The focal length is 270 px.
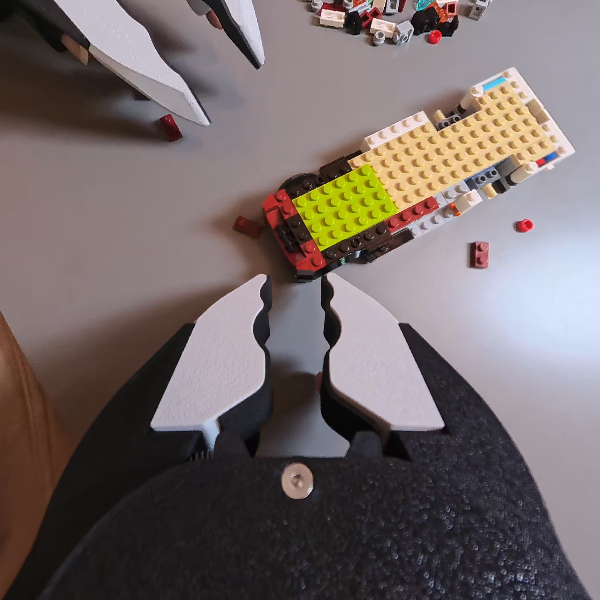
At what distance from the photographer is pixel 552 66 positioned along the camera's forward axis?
0.603 ft

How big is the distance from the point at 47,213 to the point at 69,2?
0.106 metres

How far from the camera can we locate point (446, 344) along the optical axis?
0.158 metres

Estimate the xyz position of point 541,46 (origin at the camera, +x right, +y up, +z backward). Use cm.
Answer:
(17.1, 18.1, -18.6)

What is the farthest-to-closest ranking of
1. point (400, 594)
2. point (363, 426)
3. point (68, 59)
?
point (68, 59) → point (363, 426) → point (400, 594)

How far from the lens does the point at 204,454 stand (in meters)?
0.065

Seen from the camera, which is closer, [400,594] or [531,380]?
[400,594]

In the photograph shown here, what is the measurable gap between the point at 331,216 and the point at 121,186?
0.133 metres

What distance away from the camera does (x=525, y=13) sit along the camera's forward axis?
18.9 centimetres

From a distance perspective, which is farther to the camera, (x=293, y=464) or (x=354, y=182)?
(x=354, y=182)

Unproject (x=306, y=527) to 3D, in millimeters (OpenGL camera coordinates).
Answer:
(1, -37, -45)

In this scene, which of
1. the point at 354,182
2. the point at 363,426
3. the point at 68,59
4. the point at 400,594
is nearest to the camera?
the point at 400,594

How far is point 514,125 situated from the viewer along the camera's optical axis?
0.158m

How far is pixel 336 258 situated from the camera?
14.0 cm

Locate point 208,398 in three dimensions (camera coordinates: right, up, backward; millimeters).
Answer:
(-24, -25, -69)

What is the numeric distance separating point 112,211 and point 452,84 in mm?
240

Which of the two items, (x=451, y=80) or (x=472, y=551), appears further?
(x=451, y=80)

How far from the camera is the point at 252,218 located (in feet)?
0.538

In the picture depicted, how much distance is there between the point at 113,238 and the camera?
159 millimetres

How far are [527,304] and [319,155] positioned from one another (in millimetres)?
159

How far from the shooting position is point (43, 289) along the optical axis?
0.505ft

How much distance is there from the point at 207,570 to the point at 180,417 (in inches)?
1.23

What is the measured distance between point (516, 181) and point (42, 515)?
1.060ft
